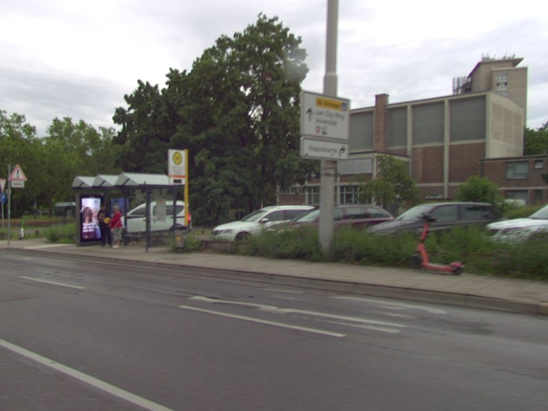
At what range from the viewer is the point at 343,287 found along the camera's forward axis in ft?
33.4

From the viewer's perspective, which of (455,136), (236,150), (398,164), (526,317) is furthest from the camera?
(455,136)

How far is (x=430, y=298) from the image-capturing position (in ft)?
30.2

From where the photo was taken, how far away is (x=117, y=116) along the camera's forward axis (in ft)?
154

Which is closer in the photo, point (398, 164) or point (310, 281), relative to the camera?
point (310, 281)

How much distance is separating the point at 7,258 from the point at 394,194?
27775 millimetres

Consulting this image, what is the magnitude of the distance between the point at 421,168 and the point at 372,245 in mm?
64955

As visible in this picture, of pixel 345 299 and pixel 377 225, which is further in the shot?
pixel 377 225

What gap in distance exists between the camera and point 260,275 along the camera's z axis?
37.6 feet

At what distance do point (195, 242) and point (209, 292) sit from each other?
6.74m

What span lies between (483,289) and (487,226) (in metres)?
3.26

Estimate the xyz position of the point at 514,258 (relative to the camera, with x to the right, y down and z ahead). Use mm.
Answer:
(4733, 1039, 10968)

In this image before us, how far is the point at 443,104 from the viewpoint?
72.8 m

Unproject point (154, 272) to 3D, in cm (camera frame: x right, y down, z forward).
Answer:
(-334, 181, 1350)

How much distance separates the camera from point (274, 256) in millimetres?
14397

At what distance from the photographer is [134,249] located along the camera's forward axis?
18.9 meters

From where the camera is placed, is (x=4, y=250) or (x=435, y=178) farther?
(x=435, y=178)

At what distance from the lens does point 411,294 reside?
9328 mm

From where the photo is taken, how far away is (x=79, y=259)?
52.9ft

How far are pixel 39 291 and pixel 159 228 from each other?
12.5m

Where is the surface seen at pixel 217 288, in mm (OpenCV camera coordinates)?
(-1237, 1727, 10643)

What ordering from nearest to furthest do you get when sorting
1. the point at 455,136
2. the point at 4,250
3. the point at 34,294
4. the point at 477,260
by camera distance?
1. the point at 34,294
2. the point at 477,260
3. the point at 4,250
4. the point at 455,136

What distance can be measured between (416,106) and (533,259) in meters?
67.5
